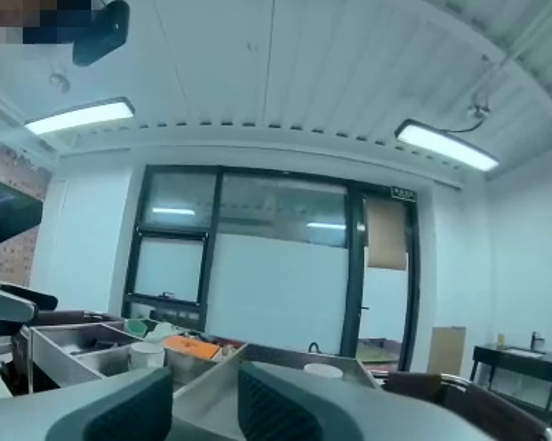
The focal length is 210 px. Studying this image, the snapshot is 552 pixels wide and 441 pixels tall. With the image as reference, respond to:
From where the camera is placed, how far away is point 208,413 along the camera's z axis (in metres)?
0.284

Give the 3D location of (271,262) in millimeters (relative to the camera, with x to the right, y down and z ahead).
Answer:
(-46, 458, 2362)

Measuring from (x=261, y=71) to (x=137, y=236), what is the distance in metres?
2.113

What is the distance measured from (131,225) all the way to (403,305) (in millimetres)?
3371

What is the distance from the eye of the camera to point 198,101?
190.9 cm

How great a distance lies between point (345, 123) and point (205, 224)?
5.999ft

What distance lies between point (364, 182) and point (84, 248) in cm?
343.2

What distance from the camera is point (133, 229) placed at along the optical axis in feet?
7.027

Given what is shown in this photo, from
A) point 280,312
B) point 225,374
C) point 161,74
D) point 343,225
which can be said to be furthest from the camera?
point 343,225

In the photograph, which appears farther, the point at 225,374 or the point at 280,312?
the point at 280,312

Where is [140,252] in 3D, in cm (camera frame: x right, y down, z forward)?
(-157.0, 33.8, 214.6)

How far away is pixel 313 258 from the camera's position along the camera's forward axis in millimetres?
2454

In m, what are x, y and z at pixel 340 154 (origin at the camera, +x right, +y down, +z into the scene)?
(0.692, -0.698, 2.342)

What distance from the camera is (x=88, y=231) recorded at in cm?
181.2

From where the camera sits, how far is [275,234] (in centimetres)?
247.0

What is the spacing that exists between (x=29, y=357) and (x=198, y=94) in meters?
2.198

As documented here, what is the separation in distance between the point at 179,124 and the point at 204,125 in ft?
0.889

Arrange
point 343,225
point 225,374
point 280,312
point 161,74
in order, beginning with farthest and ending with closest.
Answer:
point 343,225
point 280,312
point 161,74
point 225,374

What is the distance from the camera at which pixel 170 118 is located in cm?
207.6

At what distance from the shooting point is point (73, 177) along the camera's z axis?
1976 millimetres

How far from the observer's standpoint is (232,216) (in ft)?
8.047

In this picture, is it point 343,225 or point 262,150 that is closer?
point 262,150

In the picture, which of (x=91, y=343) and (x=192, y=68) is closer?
(x=91, y=343)
